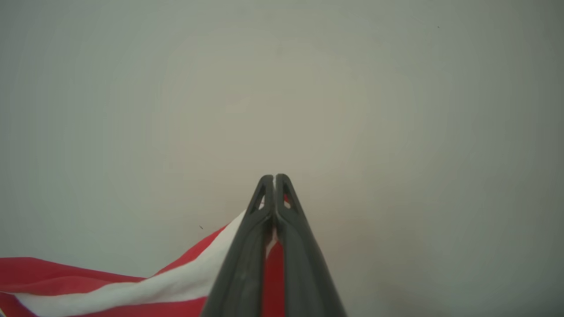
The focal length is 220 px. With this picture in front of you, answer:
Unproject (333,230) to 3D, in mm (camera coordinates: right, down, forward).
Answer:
(62, 88, 261)

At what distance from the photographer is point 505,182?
225 mm

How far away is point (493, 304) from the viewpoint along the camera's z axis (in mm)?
278

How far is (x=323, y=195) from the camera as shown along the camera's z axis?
24.8cm

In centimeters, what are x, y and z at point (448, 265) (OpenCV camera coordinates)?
(20.6, 13.5, 26.4)

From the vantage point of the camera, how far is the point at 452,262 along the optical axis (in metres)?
0.262

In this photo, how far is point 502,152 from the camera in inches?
8.61

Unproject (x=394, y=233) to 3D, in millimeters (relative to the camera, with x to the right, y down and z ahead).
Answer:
(132, 91, 256)

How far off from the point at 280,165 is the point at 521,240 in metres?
0.298

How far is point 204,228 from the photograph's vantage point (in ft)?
0.910

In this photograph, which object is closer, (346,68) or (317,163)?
(317,163)

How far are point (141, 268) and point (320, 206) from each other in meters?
0.273

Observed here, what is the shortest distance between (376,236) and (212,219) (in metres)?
0.199

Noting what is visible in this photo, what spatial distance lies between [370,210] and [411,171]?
0.061 meters

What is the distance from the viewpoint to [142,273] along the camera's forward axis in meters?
0.310

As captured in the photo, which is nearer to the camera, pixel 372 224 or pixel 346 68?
pixel 372 224

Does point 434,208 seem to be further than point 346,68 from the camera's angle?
No

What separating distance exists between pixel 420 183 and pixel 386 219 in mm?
54

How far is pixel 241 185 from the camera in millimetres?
257

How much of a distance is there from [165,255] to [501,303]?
18.15 inches

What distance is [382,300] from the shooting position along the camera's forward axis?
290 mm
